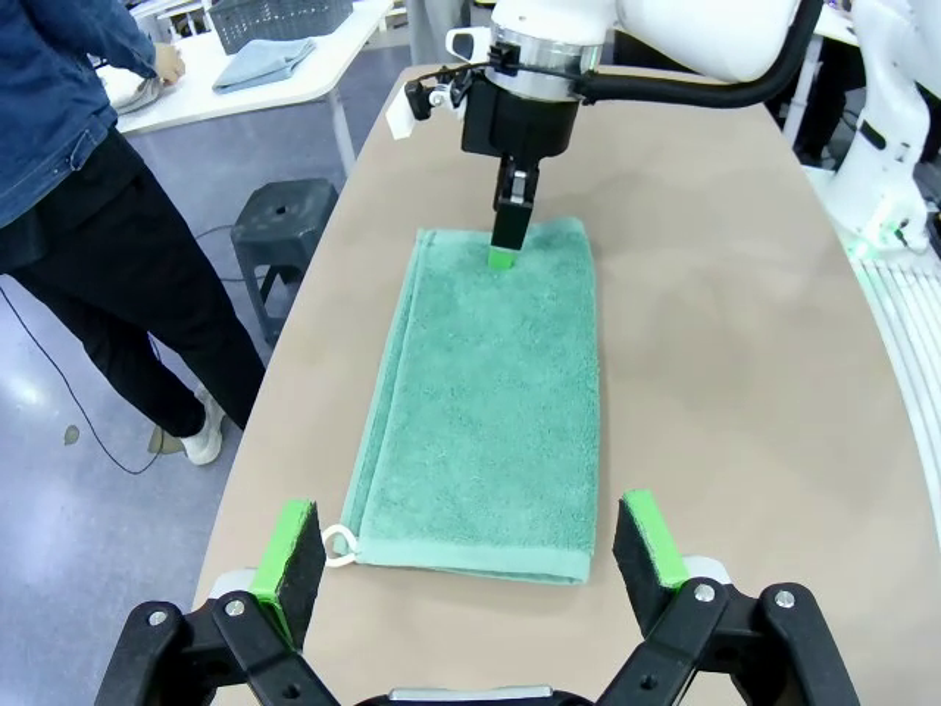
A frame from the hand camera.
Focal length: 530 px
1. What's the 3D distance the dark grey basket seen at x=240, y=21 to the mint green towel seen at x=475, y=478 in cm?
113.8 centimeters
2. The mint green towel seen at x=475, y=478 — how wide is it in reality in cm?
18.1 centimeters
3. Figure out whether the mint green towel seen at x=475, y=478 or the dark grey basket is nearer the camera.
the mint green towel
